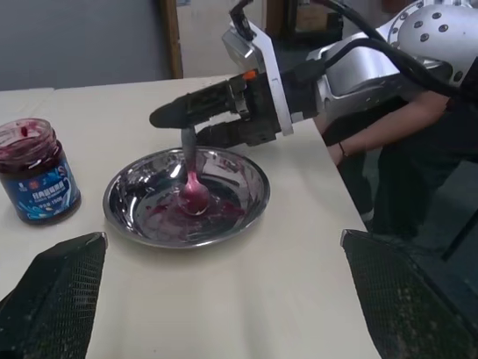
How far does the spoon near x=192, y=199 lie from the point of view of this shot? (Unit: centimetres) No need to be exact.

30 cm

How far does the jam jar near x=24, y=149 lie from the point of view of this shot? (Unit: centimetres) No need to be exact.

26 cm

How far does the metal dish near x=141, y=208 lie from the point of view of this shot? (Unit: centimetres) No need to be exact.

30 cm

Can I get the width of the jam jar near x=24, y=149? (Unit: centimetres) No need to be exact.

5 cm

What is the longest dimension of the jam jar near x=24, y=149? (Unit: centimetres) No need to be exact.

9 cm

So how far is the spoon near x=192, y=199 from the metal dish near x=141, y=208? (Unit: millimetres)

45 mm

